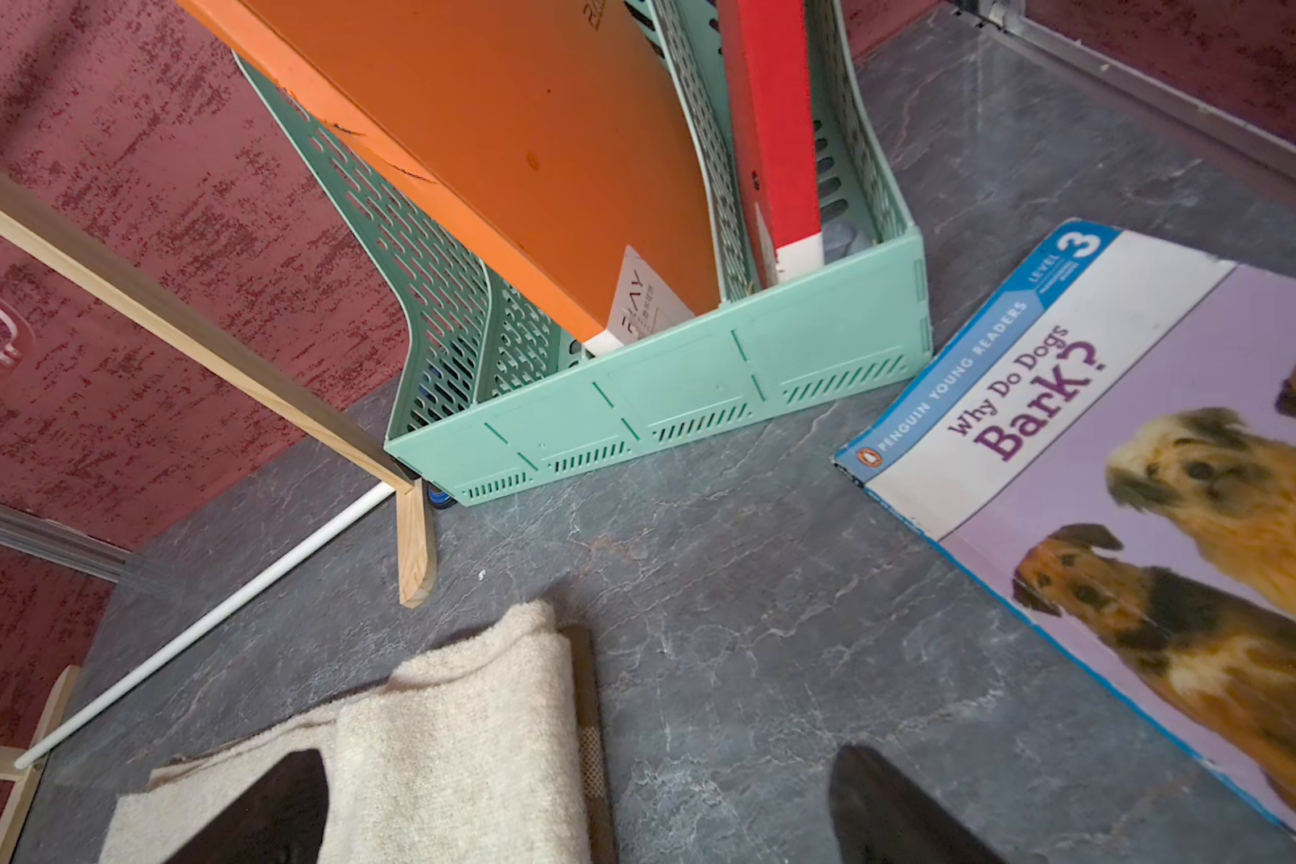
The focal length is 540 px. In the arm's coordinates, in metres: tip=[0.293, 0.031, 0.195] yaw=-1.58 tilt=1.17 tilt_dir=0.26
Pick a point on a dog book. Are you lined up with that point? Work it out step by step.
Dog book: pixel (1113, 448)
Where the gripper would land if it went straight down: (815, 850)
Gap right in the image ≈ 0.151 m
Gap up in the image ≈ 0.124 m
Image right, in the arm's axes = (cos(yaw), sin(yaw)) = (cos(-1.58), sin(-1.58)) = (-0.009, -1.000)
Image up, in the arm's axes = (-sin(yaw), cos(yaw)) = (1.000, -0.009)
Move = gap right × image right + gap up × image up = 0.151 × (-0.009, -1.000) + 0.124 × (1.000, -0.009) = (0.123, -0.152) m
Goal = tip + move = (0.293, 0.031) + (0.123, -0.152) = (0.416, -0.121) m
Distance to move = √(0.123² + (-0.152)²) = 0.196 m
Lined up (within 0.02 m)? 0.196 ≥ 0.02, so no
